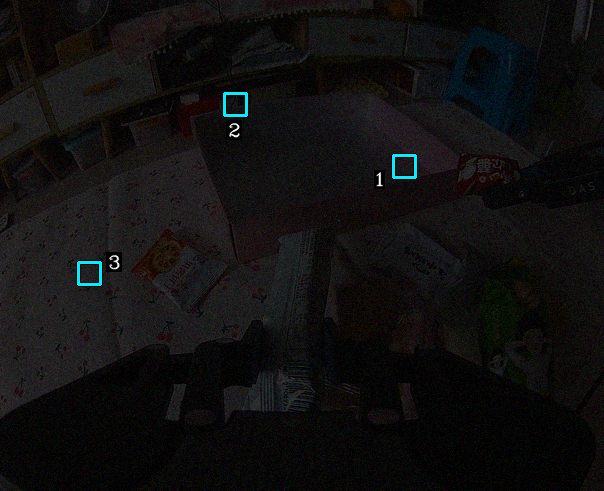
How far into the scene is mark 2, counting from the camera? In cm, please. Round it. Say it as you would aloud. One hundred one centimetres
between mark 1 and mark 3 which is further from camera Mark 1
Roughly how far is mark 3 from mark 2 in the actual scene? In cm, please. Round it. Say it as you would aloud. Ninety-five centimetres
